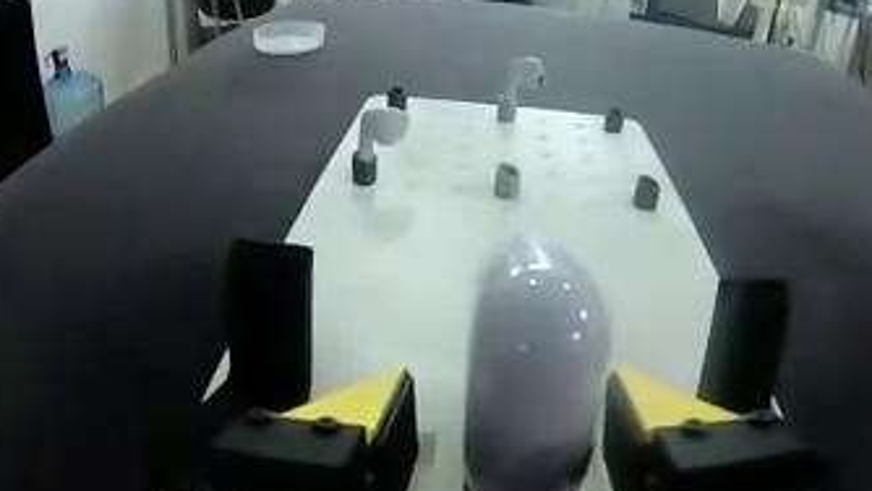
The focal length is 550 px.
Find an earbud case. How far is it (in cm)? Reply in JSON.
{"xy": [531, 335], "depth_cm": 8.3}
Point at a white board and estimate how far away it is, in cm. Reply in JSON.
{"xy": [565, 212], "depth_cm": 22.2}
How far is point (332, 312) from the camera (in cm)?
15.5
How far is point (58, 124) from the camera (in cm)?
120.2
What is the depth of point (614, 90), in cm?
39.6
